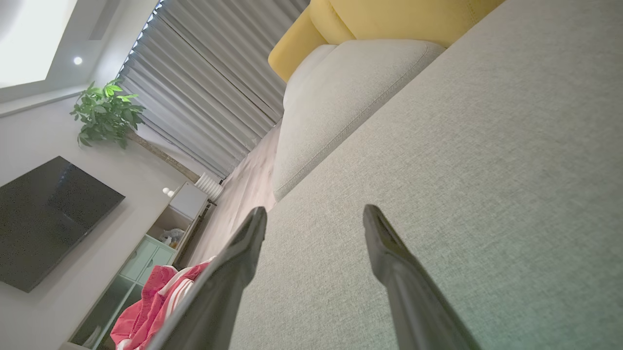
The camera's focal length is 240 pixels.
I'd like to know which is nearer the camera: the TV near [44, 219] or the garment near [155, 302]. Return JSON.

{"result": "garment"}

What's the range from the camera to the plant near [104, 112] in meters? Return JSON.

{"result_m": 2.69}

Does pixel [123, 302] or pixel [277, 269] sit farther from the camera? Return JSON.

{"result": "pixel [123, 302]"}

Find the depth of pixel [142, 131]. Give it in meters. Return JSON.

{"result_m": 3.53}

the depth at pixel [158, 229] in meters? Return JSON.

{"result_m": 2.68}

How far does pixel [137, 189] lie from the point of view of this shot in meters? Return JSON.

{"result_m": 2.82}

